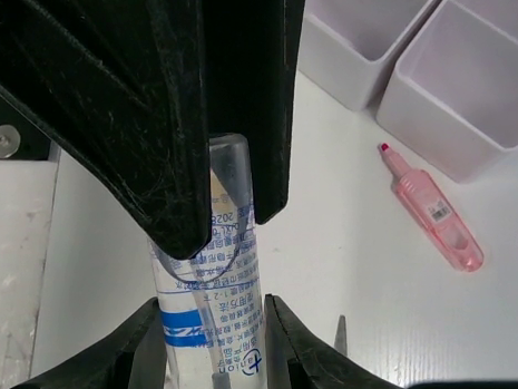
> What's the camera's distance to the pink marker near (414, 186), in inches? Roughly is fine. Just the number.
13
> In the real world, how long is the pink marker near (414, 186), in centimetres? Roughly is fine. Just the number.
12
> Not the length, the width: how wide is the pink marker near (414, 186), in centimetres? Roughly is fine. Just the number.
3
